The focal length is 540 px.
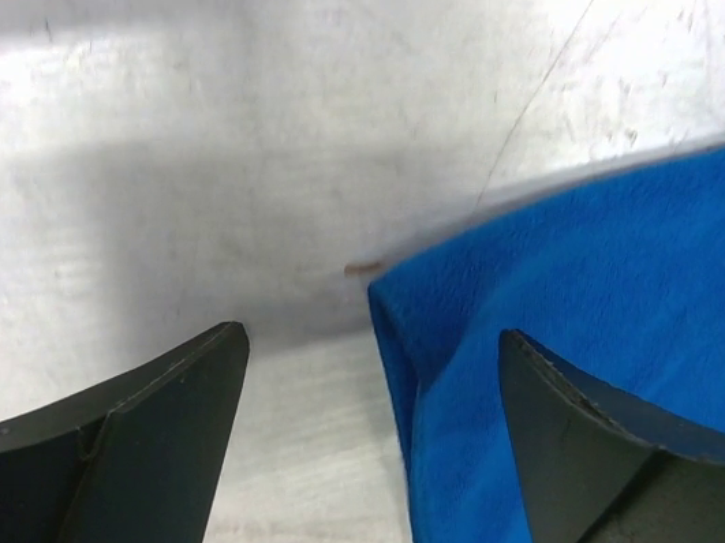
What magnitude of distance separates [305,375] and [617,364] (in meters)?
0.115

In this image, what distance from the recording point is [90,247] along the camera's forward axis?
135 mm

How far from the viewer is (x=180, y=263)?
0.142 m

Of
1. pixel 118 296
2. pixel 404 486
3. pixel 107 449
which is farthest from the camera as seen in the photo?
pixel 404 486

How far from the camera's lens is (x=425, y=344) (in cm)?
16.7

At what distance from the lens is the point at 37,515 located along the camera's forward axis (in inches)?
2.59

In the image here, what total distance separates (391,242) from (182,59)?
0.070 meters

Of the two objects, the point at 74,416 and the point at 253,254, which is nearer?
the point at 74,416

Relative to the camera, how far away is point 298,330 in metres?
0.159

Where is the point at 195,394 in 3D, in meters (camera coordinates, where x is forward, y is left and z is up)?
(0.115, 0.035, -0.026)

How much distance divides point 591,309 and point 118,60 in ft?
0.511

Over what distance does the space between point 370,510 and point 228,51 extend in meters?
0.162

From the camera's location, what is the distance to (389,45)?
13.2cm

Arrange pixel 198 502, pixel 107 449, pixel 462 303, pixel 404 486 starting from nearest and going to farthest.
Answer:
1. pixel 107 449
2. pixel 198 502
3. pixel 462 303
4. pixel 404 486

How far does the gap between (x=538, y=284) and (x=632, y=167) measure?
0.155 ft

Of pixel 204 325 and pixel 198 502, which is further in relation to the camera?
pixel 204 325

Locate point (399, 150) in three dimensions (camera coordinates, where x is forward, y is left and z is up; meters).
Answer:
(0.144, -0.010, 0.032)

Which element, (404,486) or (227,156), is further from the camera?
(404,486)

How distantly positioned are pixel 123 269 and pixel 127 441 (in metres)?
0.064

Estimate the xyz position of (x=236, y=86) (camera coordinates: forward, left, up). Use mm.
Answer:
(128, 29, 44)

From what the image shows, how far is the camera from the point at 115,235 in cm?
13.5

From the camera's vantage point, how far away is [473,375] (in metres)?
0.177

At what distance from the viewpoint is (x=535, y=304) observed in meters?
0.173
